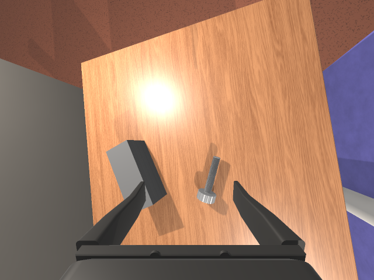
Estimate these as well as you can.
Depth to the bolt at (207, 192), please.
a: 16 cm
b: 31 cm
b
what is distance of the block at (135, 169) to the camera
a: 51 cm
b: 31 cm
b
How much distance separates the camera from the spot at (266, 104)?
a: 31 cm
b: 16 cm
a
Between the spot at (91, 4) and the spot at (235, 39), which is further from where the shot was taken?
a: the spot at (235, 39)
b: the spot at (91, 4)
b
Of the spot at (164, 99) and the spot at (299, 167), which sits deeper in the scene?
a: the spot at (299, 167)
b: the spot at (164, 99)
b
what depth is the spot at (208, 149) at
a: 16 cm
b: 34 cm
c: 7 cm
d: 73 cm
b
